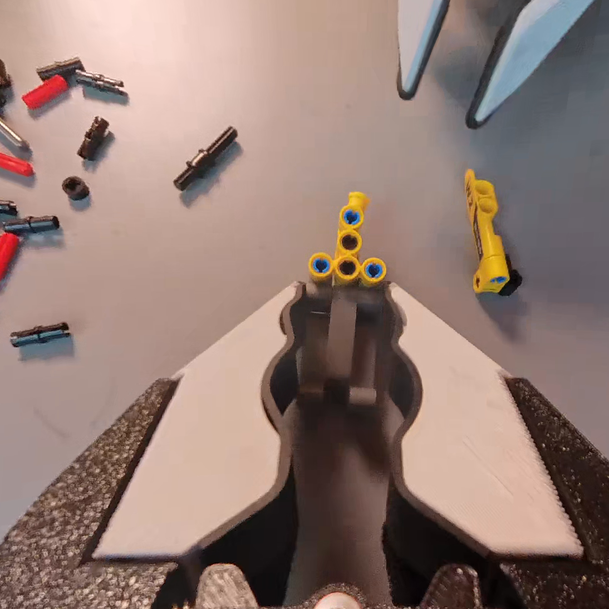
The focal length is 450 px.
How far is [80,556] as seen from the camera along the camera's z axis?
0.064 m

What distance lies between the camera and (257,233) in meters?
0.167

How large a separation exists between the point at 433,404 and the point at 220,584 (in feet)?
0.161

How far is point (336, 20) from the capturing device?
20.0 cm

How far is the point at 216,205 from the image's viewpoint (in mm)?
171

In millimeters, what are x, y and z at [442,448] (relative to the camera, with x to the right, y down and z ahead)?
(25, 26, 76)

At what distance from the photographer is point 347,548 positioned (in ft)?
0.433

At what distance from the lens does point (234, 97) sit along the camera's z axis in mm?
186

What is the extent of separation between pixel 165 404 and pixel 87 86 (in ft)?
0.492

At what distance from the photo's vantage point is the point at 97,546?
6.5 centimetres

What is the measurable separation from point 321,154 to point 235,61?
54 millimetres

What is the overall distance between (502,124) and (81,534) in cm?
19.6

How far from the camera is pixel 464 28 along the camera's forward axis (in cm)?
20.0

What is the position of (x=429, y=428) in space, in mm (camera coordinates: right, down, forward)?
(24, 24, 80)

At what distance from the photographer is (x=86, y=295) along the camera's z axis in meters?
0.159

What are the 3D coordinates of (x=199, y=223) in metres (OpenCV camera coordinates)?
(-0.036, -0.028, 0.169)
